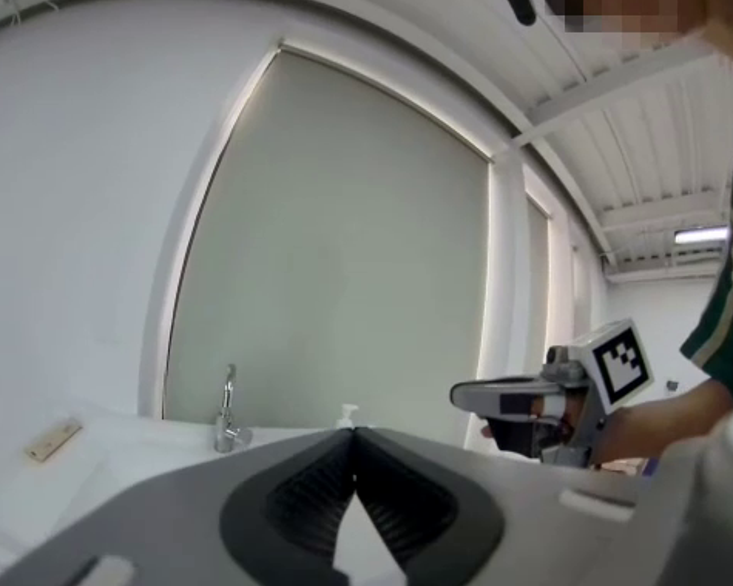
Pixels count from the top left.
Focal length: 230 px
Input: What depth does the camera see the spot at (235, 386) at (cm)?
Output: 67 cm.
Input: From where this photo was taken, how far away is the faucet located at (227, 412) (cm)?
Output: 48 cm.
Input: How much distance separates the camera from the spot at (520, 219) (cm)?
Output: 136 cm.
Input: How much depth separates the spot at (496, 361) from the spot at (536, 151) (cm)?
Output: 34 cm.
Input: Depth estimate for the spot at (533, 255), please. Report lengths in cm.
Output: 166 cm.
